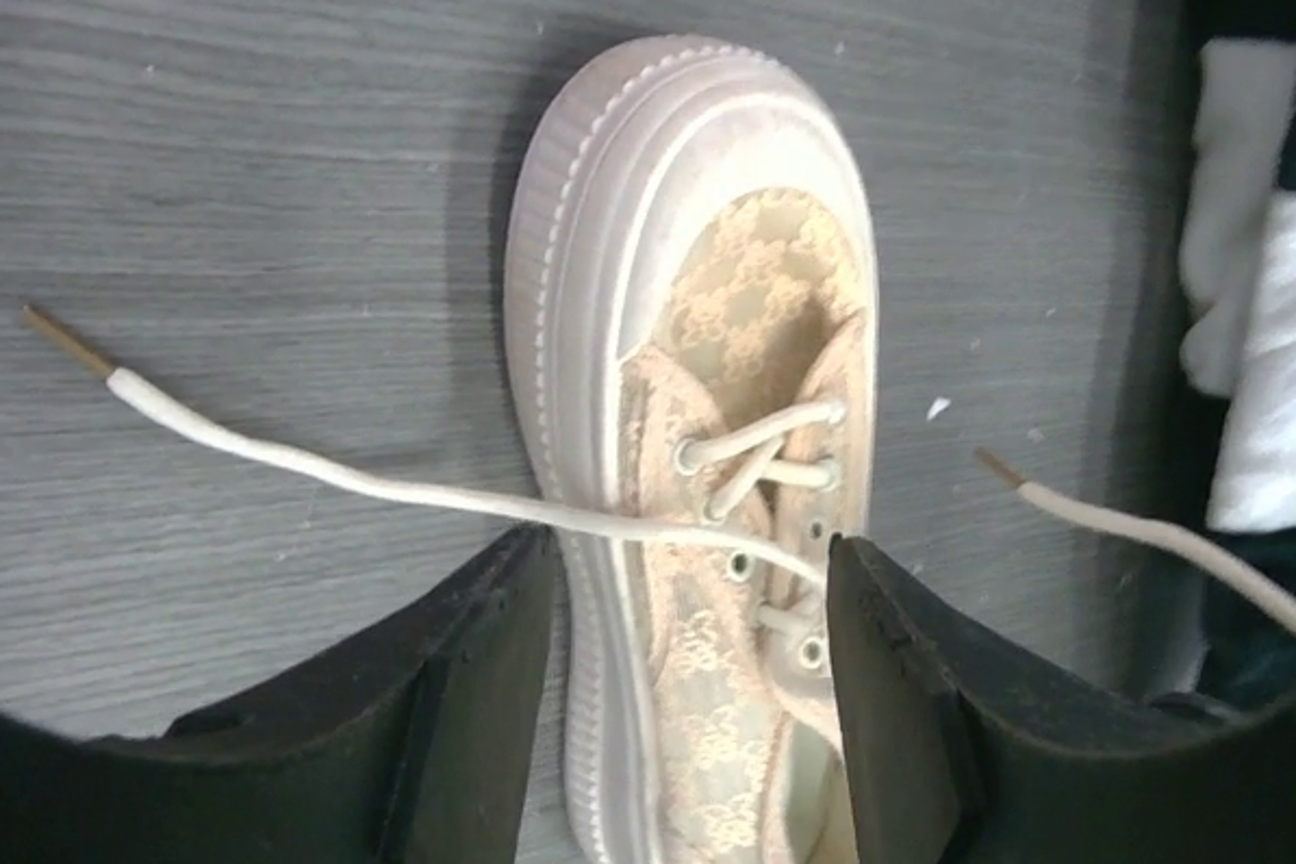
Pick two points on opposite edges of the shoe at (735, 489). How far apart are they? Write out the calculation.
True size ≈ 8.7 cm
Edges: (540, 487), (866, 492)
Size in pixels = √((866 − 540)² + (492 − 487)²) = 326 px
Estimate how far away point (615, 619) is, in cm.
23.2
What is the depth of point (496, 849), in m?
0.106
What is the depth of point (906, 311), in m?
0.318
